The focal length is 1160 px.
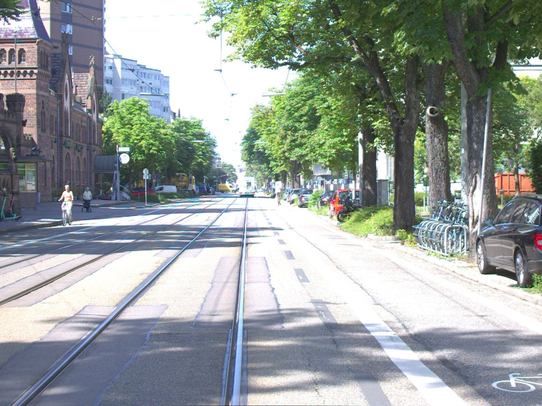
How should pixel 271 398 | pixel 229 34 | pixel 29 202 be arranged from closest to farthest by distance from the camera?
1. pixel 271 398
2. pixel 229 34
3. pixel 29 202

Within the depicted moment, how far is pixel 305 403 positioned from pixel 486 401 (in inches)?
54.8

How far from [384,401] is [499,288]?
10.3 m

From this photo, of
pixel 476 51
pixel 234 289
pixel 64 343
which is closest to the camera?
pixel 64 343

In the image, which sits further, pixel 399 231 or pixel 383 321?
pixel 399 231

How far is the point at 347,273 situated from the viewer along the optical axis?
1983 cm

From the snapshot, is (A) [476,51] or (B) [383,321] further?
(A) [476,51]

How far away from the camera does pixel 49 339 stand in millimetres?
11312

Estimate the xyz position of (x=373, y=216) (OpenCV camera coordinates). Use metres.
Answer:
(3.67, 0.46, 41.37)

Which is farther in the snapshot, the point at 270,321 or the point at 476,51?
the point at 476,51

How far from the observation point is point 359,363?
9953 mm

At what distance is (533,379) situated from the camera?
9222 mm

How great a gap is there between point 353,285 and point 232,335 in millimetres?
6131

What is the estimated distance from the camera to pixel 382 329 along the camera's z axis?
39.8 feet

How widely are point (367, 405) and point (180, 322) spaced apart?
15.9 ft

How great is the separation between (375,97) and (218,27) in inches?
267

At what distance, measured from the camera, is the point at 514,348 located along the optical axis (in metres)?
10.9

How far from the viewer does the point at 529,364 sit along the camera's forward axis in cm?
999

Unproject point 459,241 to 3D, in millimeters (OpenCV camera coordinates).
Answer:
(4007, 812, 24753)

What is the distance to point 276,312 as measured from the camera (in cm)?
1354

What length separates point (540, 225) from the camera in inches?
704

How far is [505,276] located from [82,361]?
11.2 meters

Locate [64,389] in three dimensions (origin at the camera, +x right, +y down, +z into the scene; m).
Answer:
(-1.52, 1.37, 8.54)
